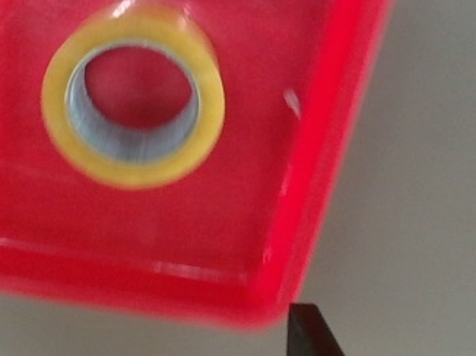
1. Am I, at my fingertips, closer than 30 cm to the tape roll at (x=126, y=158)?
Yes.
